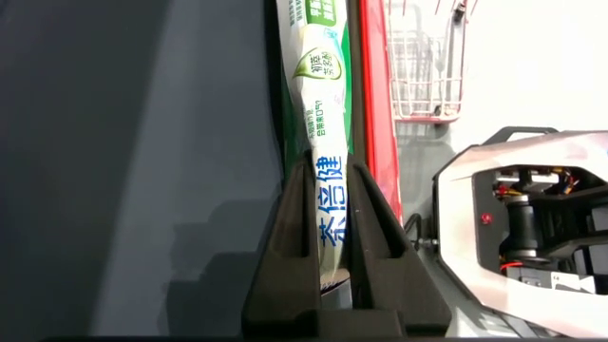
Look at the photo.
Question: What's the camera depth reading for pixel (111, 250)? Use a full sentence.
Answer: Measured from the camera, pixel (111, 250) is 18.0 centimeters away.

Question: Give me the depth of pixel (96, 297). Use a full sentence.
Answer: From the lens, pixel (96, 297) is about 17.2 centimeters away.

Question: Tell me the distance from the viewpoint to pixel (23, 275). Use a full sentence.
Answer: The image puts pixel (23, 275) at a depth of 18.4 centimeters.

